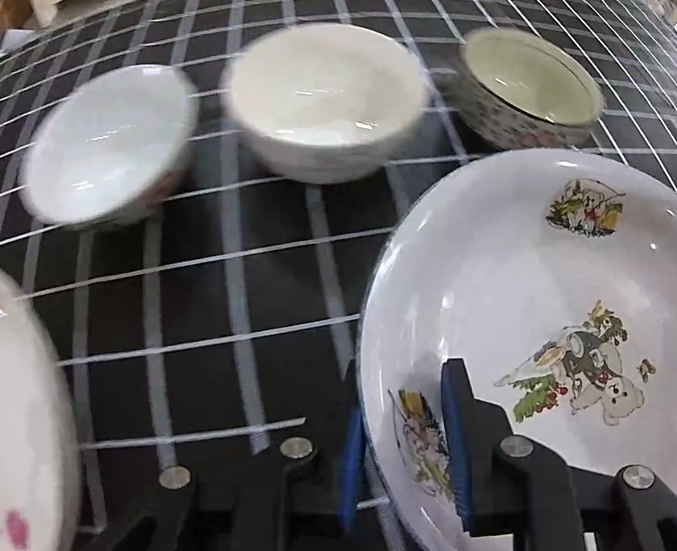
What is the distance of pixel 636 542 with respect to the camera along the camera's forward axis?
0.044m

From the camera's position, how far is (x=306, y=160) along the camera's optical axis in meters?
0.191

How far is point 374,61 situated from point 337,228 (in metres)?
0.109

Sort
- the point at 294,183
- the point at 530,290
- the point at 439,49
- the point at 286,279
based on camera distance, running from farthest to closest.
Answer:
the point at 439,49, the point at 294,183, the point at 286,279, the point at 530,290

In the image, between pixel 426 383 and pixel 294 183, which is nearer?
pixel 426 383

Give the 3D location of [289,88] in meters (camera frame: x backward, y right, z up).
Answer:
(-0.233, -0.034, 0.116)

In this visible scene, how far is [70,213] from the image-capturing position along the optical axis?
0.193 meters

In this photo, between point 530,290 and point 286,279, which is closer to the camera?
point 530,290

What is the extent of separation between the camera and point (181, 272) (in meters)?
0.216

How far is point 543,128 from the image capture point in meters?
0.201

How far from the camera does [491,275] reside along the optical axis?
5.53 inches

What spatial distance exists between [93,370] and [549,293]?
9.10 inches

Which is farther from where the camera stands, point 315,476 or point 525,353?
point 525,353

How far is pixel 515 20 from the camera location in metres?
0.339

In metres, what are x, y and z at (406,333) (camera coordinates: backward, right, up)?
(-0.119, 0.020, -0.017)

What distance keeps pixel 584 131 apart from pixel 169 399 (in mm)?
283

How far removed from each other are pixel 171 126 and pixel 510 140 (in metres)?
0.203

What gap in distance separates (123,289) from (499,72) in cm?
29.3

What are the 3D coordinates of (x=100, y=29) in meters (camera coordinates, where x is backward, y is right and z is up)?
(-0.323, -0.274, 0.257)

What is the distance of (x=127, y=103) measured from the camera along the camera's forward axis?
217 millimetres

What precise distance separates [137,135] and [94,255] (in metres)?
0.078

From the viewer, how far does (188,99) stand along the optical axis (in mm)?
196

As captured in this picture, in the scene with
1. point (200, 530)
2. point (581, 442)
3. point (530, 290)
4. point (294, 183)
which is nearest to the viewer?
point (200, 530)
